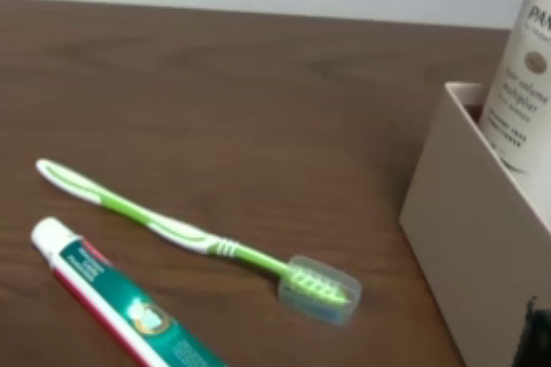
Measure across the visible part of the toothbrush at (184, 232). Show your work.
Actual size ≈ 18.6 cm
Opposite edges: (38, 170), (354, 305)
Size in pixels = √((354 - 38)² + (305 - 170)²) = 344 px
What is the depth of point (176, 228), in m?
0.35
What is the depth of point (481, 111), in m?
0.34
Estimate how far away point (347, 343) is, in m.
0.31
